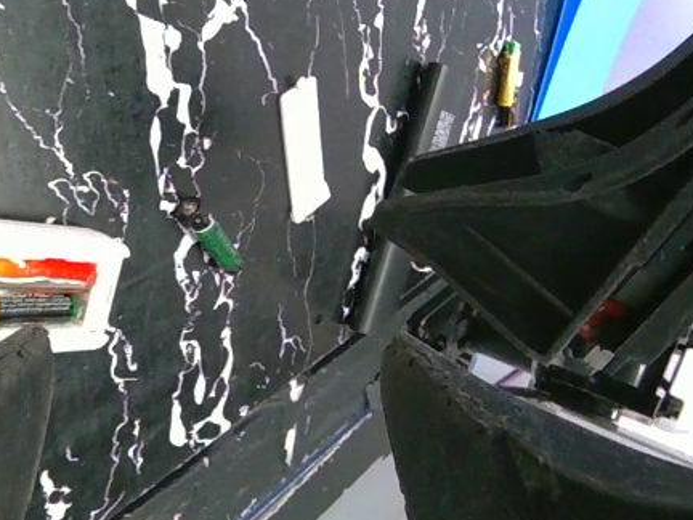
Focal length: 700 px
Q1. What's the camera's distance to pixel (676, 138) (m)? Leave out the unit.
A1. 0.192

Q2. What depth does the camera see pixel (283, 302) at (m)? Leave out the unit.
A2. 0.339

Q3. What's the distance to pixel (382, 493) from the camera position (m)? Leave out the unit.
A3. 0.551

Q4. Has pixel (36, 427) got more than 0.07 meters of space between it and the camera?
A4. Yes

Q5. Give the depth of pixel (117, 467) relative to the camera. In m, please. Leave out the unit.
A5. 0.269

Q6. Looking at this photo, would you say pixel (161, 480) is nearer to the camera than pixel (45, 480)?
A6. No

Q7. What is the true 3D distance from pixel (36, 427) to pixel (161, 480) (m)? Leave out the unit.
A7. 0.177

